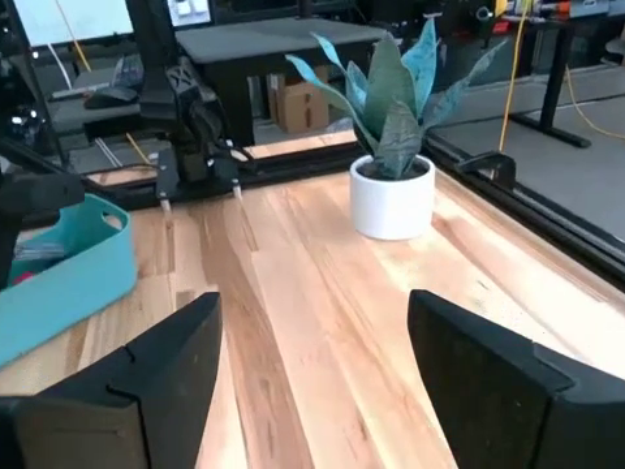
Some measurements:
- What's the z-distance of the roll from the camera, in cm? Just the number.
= Roll not found.
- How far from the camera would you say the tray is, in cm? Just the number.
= 34.1
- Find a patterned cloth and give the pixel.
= Not in the image.
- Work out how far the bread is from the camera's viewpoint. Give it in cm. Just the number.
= Not in the image.
